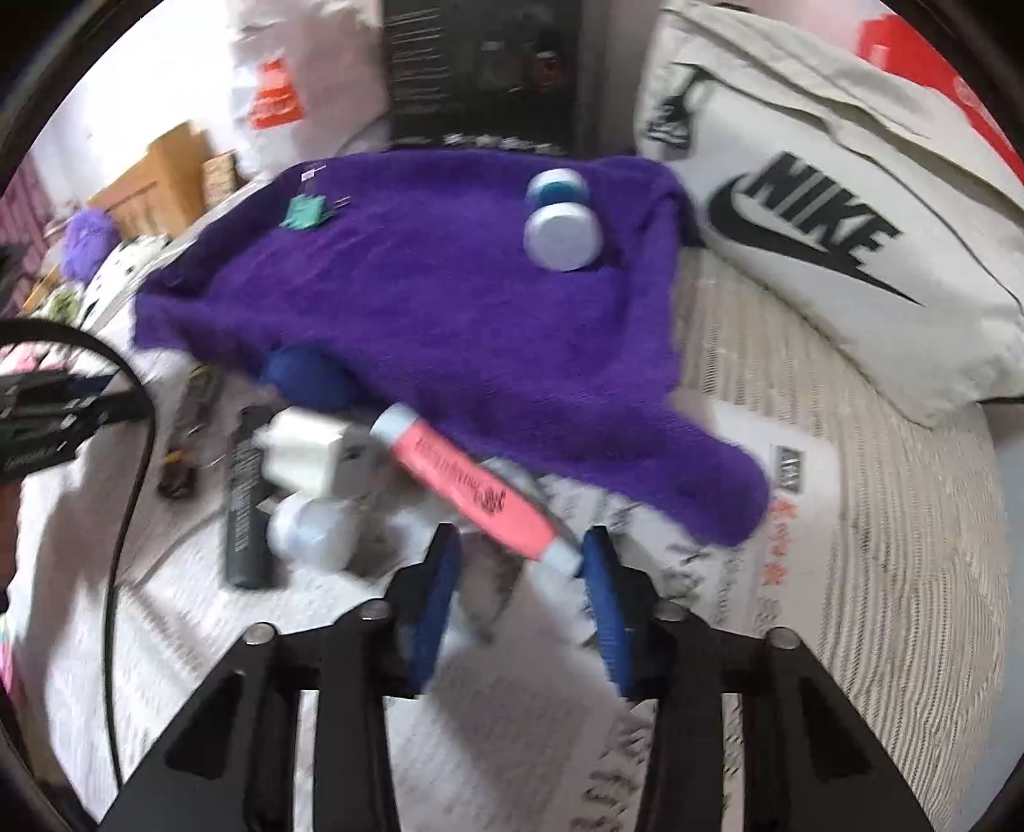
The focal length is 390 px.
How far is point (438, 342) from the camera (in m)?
0.169
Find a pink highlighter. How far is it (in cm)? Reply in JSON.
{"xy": [485, 498], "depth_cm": 11.9}
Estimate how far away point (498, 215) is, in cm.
23.4
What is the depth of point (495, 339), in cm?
17.0
